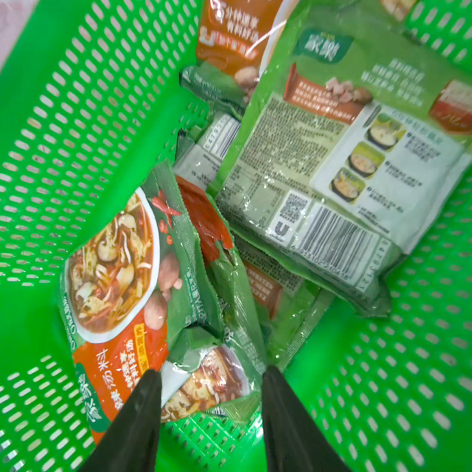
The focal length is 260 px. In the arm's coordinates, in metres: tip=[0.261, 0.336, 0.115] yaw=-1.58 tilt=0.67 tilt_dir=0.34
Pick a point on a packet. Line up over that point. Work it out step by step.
Packet: at (367, 125)
Spot straight below the gripper: (233, 347)
Error right in the image ≈ 0.076 m
Error up in the image ≈ 0.116 m
Image right, in the arm's axes = (cos(yaw), sin(yaw)) = (cos(-1.58), sin(-1.58)) = (-0.009, -1.000)
Image up, in the arm's axes = (-sin(yaw), cos(yaw)) = (1.000, -0.009)
Move = error right × image right + error up × image up = 0.076 × (-0.009, -1.000) + 0.116 × (1.000, -0.009) = (0.115, -0.077) m
Goal = tip + move = (0.261, 0.336) + (0.115, -0.077) = (0.376, 0.259) m
Distance to move = √(0.115² + (-0.077)²) = 0.138 m
Lined up before moving (within 0.02 m)? 0.138 ≥ 0.02, so no
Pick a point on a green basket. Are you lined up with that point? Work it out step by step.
Green basket: at (454, 386)
Spot straight below the gripper: (233, 347)
Error right in the image ≈ 0.083 m
Error up in the image ≈ 0.001 m
Image right, in the arm's axes = (cos(yaw), sin(yaw)) = (cos(-1.58), sin(-1.58)) = (-0.009, -1.000)
Image up, in the arm's axes = (-sin(yaw), cos(yaw)) = (1.000, -0.009)
Move = error right × image right + error up × image up = 0.083 × (-0.009, -1.000) + 0.001 × (1.000, -0.009) = (0.000, -0.083) m
Goal = tip + move = (0.261, 0.336) + (0.000, -0.083) = (0.261, 0.253) m
Distance to move = √(0.000² + (-0.083)²) = 0.083 m
Lined up (within 0.02 m)? 0.083 ≥ 0.02, so no
